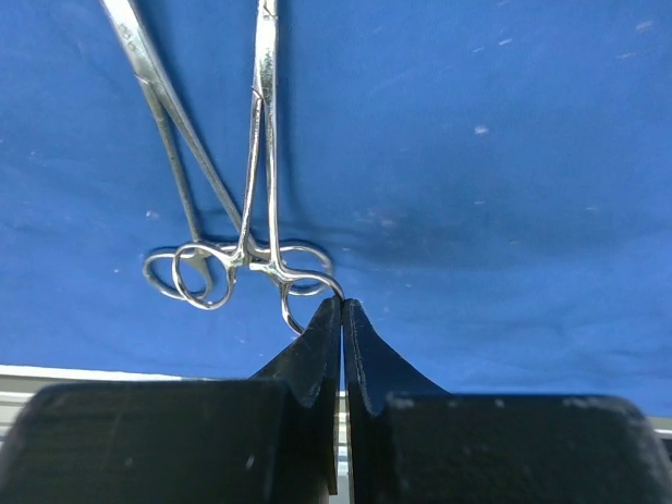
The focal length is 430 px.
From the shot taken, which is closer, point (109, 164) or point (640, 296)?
point (109, 164)

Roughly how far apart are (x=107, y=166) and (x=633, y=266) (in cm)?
19.9

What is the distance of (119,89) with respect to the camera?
0.13 meters

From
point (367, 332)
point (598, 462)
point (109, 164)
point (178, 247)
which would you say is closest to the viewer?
point (598, 462)

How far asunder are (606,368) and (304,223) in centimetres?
17.3

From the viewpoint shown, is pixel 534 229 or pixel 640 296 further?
pixel 640 296

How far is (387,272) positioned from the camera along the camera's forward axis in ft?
0.57

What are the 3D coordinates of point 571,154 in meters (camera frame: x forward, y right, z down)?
(0.135, 0.076, -0.031)

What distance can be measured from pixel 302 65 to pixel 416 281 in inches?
3.74

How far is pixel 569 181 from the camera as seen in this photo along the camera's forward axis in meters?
0.14

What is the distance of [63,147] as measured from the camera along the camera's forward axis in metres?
0.14

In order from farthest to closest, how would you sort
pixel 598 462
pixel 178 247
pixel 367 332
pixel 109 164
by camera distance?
1. pixel 178 247
2. pixel 109 164
3. pixel 367 332
4. pixel 598 462

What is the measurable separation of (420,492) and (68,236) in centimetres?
18.2

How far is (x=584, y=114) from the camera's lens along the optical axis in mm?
127

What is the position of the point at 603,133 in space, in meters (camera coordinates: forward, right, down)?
(0.130, 0.083, -0.037)

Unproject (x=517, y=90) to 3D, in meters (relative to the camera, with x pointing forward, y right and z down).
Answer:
(0.123, 0.053, -0.047)

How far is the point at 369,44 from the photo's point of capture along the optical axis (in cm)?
11.8

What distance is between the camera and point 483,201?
0.15 m

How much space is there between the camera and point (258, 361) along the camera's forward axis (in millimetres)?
225

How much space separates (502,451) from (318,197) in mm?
127

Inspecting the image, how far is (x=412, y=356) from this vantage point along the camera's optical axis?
21.3 centimetres

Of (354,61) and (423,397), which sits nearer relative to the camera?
(423,397)

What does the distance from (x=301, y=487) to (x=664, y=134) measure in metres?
0.15
